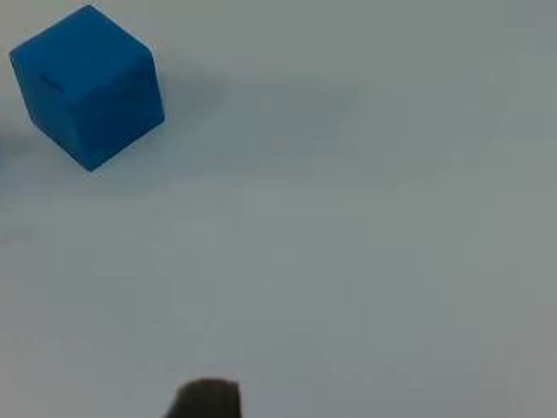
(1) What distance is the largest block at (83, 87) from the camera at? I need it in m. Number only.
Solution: 0.480
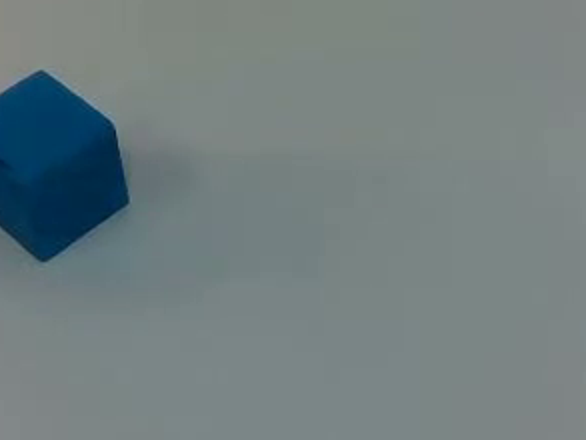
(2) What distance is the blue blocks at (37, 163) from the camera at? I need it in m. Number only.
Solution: 0.481
